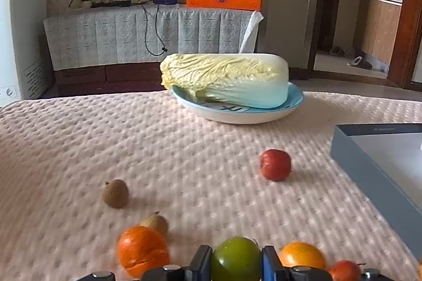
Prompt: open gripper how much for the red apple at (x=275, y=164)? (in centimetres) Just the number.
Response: 3.4

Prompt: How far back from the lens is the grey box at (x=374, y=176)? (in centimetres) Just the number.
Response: 30.4

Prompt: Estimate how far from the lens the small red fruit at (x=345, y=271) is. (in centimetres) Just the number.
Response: 20.6

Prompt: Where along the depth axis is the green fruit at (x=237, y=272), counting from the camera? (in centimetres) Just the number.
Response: 13.4

